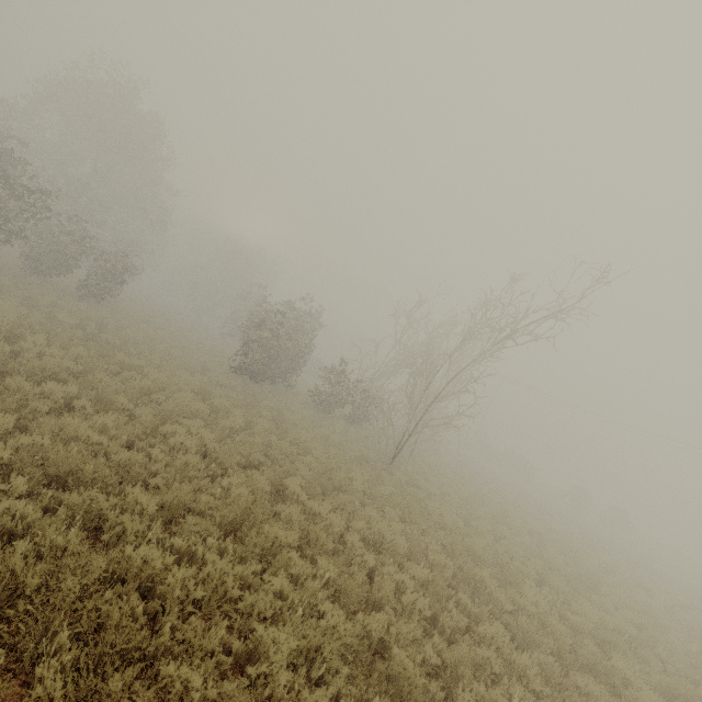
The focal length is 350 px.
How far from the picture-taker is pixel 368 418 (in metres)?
23.9

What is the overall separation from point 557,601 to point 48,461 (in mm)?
12715

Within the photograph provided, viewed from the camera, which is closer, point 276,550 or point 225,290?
point 276,550

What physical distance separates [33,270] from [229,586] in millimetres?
24703

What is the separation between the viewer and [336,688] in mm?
4340

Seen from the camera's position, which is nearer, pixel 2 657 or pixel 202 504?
pixel 2 657

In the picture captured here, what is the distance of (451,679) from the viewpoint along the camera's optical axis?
545 centimetres

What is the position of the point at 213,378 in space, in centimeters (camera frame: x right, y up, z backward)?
(-672, -137, -1714)

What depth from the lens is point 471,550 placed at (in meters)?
10.4

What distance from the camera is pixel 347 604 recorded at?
5.86 meters

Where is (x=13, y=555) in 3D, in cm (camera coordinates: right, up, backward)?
(-354, -215, -368)

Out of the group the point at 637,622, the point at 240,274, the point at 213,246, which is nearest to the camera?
the point at 637,622

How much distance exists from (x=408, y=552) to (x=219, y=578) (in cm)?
487

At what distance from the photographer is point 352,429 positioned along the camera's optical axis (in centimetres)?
2117

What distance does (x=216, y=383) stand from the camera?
56.5ft

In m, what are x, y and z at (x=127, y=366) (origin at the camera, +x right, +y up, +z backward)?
(-7.71, -0.55, -12.12)

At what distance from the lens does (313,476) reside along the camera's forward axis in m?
10.2

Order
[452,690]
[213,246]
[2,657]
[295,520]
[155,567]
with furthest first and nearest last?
[213,246]
[295,520]
[452,690]
[155,567]
[2,657]

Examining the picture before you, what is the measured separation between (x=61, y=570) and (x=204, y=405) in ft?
26.8

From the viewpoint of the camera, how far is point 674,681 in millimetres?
7879
